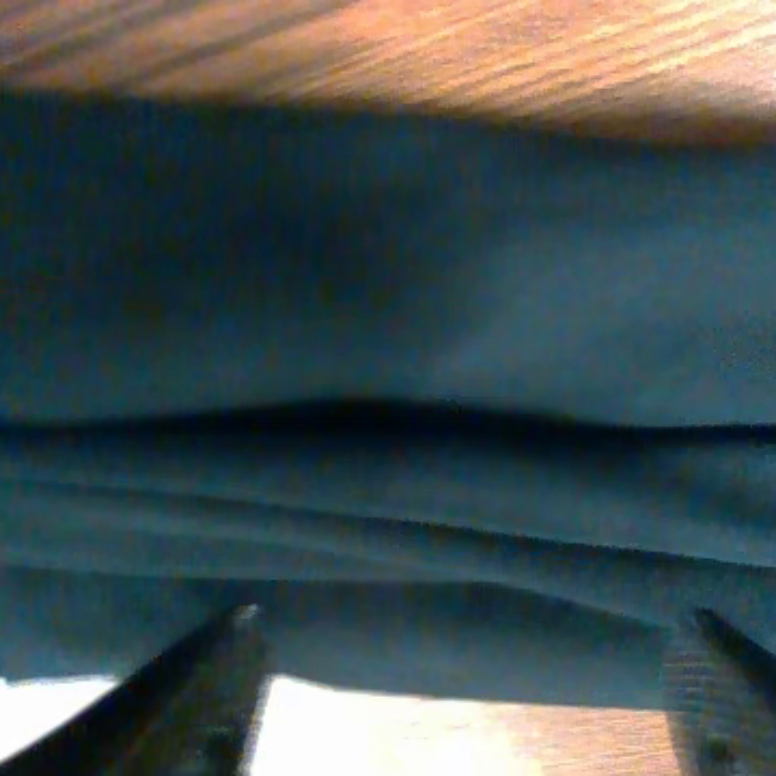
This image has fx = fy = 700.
**Question:** how far to the dark fabric at (358, 365) from the fingertips
Answer in mm. Answer in a sentence.
**Answer:** From the fingertips, the distance to the dark fabric at (358, 365) comes to 62 millimetres.

